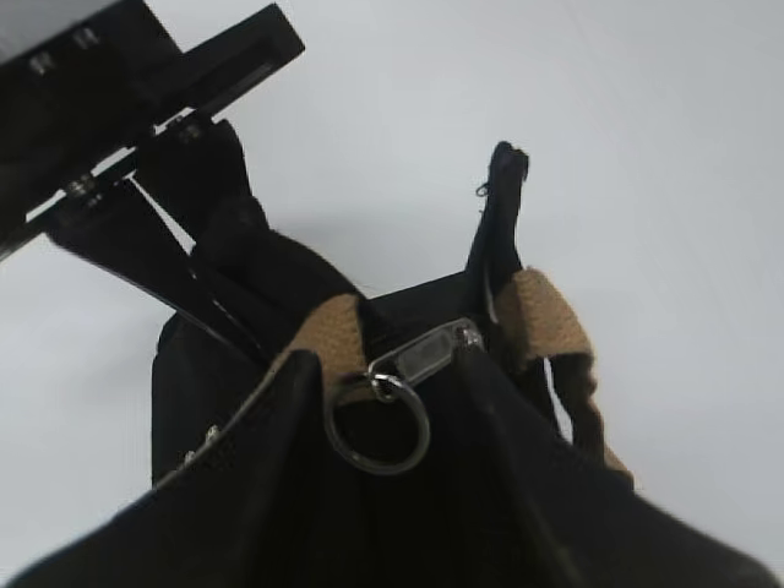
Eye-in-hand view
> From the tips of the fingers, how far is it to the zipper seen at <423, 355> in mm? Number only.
22
